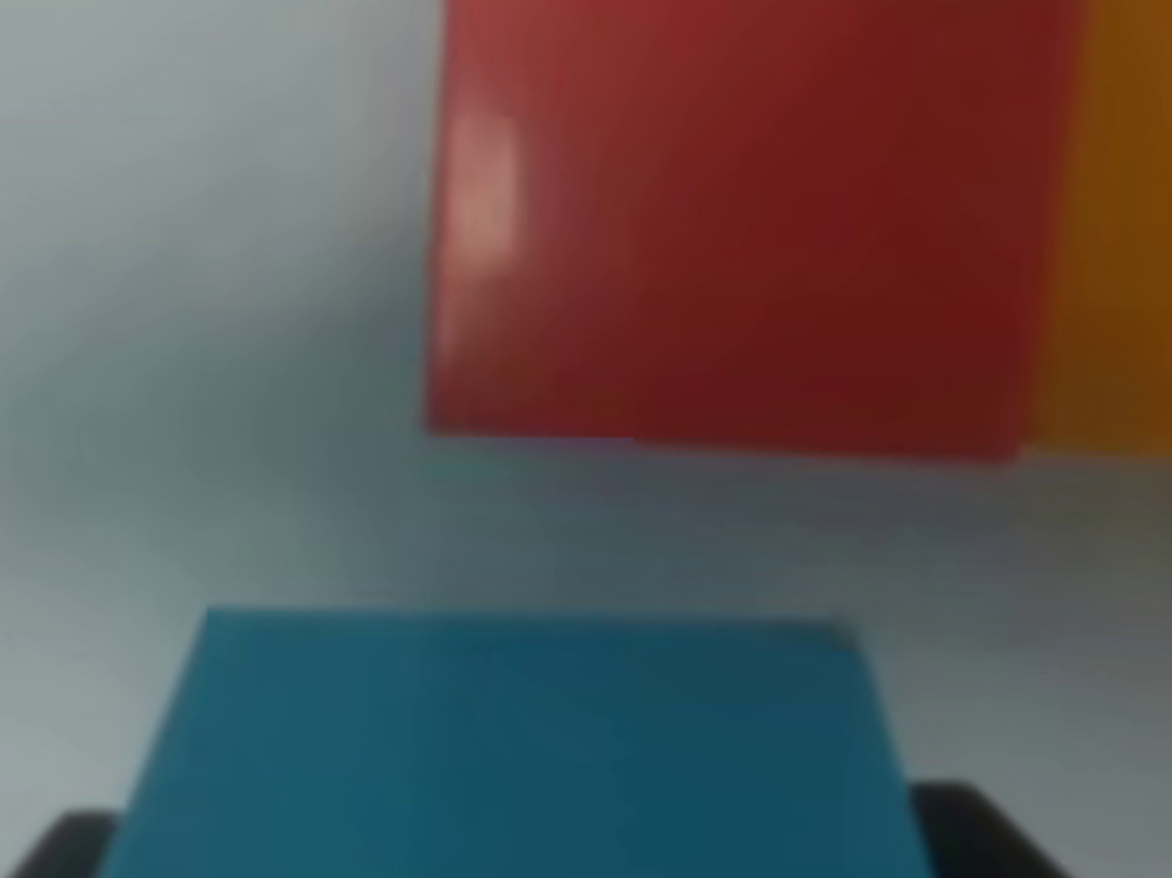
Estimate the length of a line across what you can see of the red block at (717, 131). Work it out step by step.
Physical size ≈ 4.0 cm
Endpoints: (441, 115), (1061, 153)
Size in the image = √((1061 - 441)² + (153 - 115)²) = 621 px
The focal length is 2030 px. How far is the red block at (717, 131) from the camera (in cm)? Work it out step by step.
Depth = focal length × physical size / size in the image = 2030 × 4.0 / 621 = 13.1 cm
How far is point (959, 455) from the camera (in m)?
0.134
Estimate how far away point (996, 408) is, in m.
0.133
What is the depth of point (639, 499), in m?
0.180
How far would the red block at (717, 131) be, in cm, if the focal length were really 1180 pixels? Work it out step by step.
Depth = focal length × physical size / size in the image = 1180 × 4.0 / 621 = 7.6 cm
